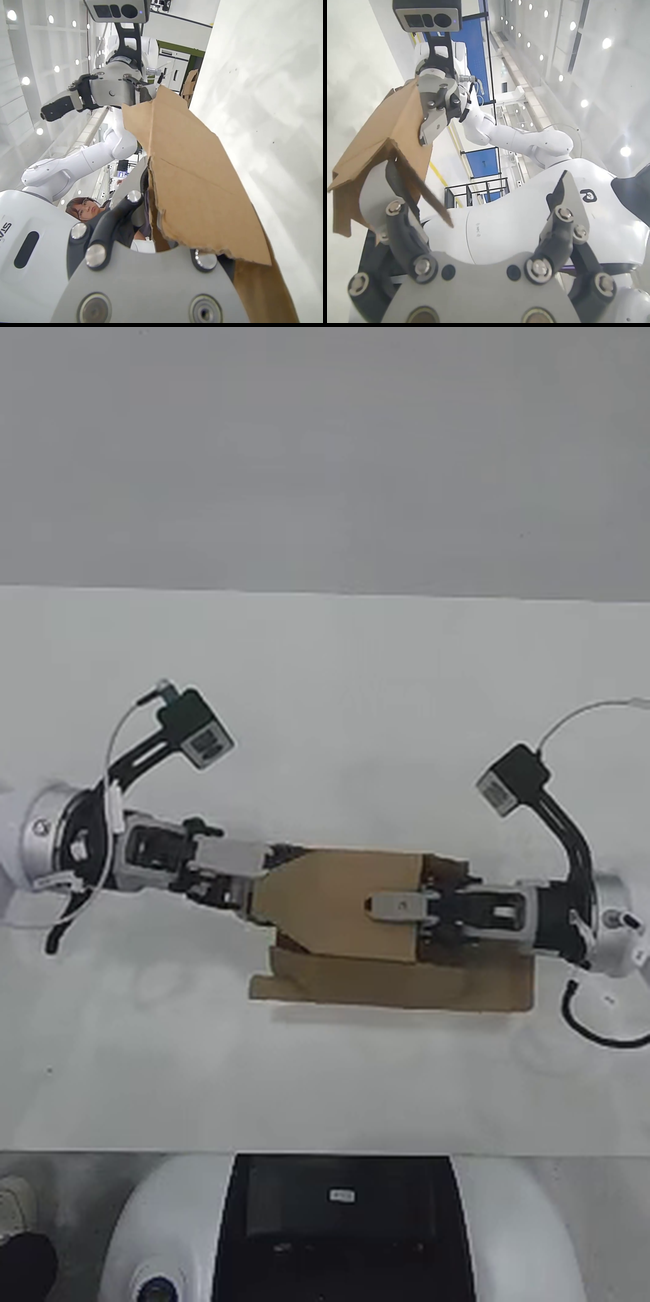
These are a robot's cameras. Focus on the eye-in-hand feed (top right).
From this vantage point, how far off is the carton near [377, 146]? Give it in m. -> 0.095 m
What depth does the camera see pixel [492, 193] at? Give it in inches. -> 140.7 in
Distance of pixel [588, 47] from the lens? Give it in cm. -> 363.8 cm
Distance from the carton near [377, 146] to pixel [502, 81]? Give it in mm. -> 6739 mm
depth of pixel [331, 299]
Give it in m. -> 0.184 m
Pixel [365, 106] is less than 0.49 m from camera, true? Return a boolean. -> true
